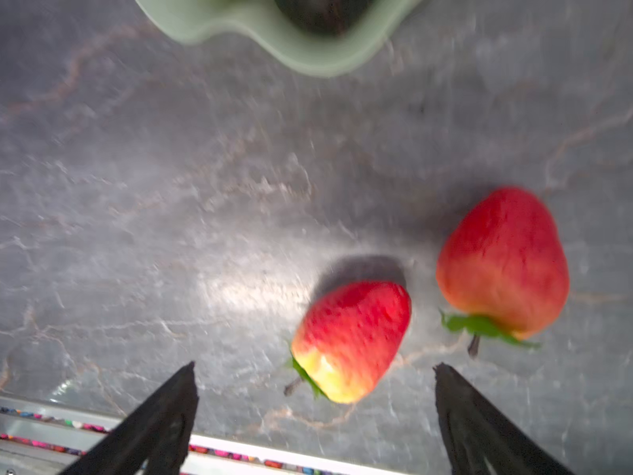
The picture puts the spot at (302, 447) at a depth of 217 millimetres.
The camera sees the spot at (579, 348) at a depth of 171 millimetres.
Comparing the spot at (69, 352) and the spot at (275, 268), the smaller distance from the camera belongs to the spot at (275, 268).
